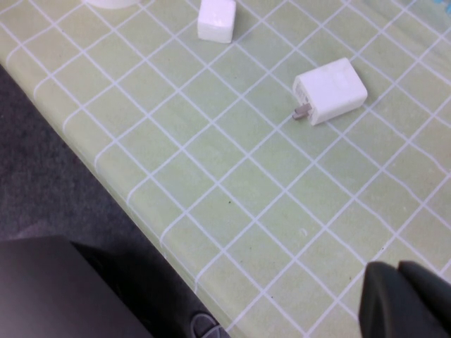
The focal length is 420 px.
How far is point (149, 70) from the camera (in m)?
0.422
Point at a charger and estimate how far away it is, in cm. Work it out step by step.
Pixel: (331, 91)
Endpoints: (316, 68), (335, 116)
Span in the image = sqrt((335 - 316)**2 + (116 - 68)**2) = 52 px
Actual span ~ 4.8 cm
Depth = focal length * actual span / span in the image = 420 * 4.8 / 52 = 38.8 cm
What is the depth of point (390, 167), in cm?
39.5
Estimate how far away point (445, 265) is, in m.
0.367
